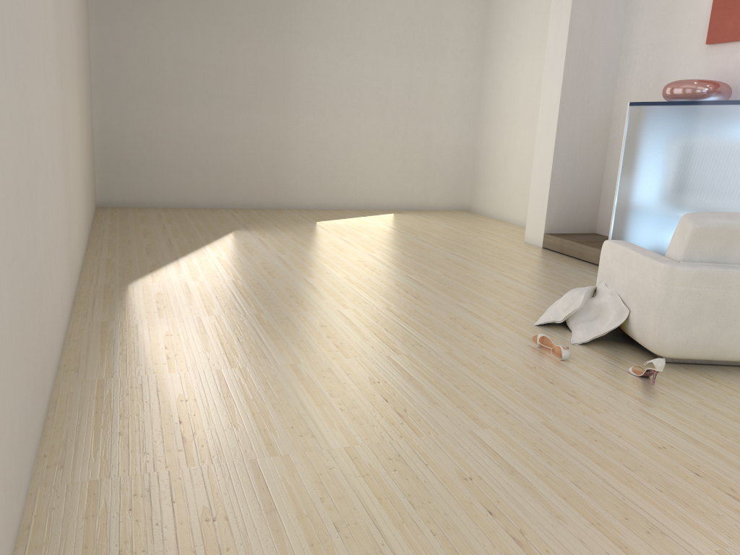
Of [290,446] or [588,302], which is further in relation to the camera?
[588,302]

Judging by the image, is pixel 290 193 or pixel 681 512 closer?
pixel 681 512

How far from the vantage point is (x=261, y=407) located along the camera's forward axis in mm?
2757

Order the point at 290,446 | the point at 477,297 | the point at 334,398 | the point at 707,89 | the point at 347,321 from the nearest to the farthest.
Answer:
the point at 290,446 → the point at 334,398 → the point at 347,321 → the point at 477,297 → the point at 707,89

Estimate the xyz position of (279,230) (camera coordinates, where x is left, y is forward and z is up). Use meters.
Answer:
(1.02, 7.23, 0.53)

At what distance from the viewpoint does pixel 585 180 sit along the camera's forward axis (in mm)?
7116

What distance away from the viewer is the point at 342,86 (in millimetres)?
8954

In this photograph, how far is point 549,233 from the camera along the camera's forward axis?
23.3 ft

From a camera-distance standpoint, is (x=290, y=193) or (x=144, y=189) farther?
(x=290, y=193)

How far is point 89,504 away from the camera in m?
2.01

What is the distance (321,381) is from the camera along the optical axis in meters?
3.07

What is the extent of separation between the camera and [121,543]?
72.4 inches

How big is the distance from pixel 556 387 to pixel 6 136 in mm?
2555

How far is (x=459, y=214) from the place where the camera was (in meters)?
9.62

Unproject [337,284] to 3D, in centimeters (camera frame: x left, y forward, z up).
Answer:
(25, 497, -5)

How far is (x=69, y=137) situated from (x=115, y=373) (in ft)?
6.37

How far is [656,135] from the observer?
18.4 feet

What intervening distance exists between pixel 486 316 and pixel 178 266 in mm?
2550

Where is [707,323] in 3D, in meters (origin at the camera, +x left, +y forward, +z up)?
(-1.82, 3.46, -0.25)

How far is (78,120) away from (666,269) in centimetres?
443

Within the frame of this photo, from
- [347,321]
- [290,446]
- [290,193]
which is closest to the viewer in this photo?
[290,446]

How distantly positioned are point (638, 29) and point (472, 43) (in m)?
3.24

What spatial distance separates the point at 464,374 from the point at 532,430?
627 mm
